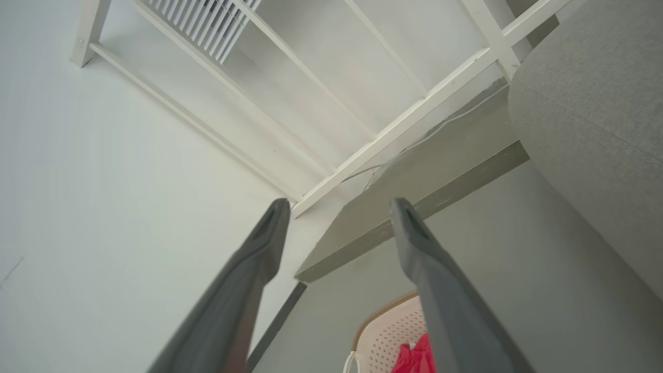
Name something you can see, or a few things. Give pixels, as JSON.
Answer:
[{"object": "basket", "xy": [386, 332]}]

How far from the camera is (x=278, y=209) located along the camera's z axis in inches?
3.89

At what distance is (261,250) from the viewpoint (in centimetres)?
8.2
